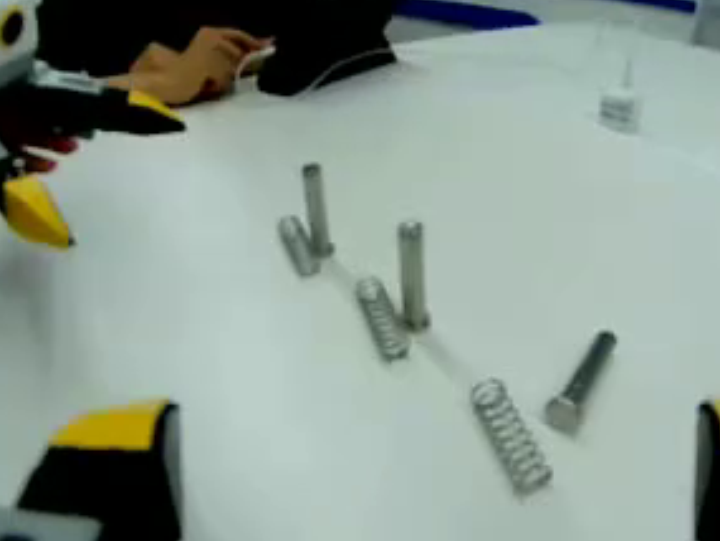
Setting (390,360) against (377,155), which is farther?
(377,155)

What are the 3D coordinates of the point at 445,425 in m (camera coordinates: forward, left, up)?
(0.215, -0.034, -0.066)

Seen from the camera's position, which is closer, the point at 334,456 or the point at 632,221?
the point at 334,456

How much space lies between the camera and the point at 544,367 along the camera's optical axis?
0.773ft

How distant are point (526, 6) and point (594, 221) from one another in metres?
2.728

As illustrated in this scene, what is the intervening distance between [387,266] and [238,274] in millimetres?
91

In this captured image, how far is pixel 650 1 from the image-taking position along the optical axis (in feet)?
6.124

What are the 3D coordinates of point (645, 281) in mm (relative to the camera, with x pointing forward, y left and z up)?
(275, -162, -12)

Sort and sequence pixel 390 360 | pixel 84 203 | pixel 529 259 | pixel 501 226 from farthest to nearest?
pixel 84 203, pixel 501 226, pixel 529 259, pixel 390 360

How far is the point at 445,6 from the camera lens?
316.8 cm

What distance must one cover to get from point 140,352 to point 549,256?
240 mm

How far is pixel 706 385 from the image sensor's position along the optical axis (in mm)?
205

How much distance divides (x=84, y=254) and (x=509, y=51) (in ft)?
2.332

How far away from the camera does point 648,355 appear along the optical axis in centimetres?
22.9

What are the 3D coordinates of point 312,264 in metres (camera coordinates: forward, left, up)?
(0.315, 0.028, 0.003)

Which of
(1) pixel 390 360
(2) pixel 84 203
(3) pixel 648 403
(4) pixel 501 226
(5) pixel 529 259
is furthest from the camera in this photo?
(2) pixel 84 203

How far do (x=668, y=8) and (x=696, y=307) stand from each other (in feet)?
7.322

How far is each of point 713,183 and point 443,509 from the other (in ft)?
1.146

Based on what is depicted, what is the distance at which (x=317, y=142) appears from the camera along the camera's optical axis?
493 millimetres

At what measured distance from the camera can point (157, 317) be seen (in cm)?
28.9

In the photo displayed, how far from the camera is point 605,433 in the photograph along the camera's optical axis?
0.650 ft

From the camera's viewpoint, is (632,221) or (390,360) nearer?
(390,360)

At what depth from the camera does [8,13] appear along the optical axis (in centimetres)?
23.1
